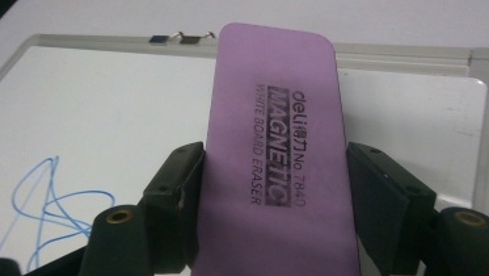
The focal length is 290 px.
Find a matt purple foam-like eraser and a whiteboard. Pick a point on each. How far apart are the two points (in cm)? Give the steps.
Matt purple foam-like eraser: pixel (278, 256), depth ≈ 7.8 cm
Whiteboard: pixel (81, 121), depth ≈ 22.4 cm
Gap across the image ≈ 14.8 cm
Depth gap = 22.4 − 7.8 = 14.6 cm
Total distance = √(gap across the image² + depth gap²) = √(14.8² + 14.6²) = 20.8 cm
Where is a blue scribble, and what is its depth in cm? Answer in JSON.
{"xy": [54, 216], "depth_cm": 18.7}
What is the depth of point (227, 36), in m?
0.113
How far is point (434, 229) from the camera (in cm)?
6.4
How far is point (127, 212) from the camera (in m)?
0.068
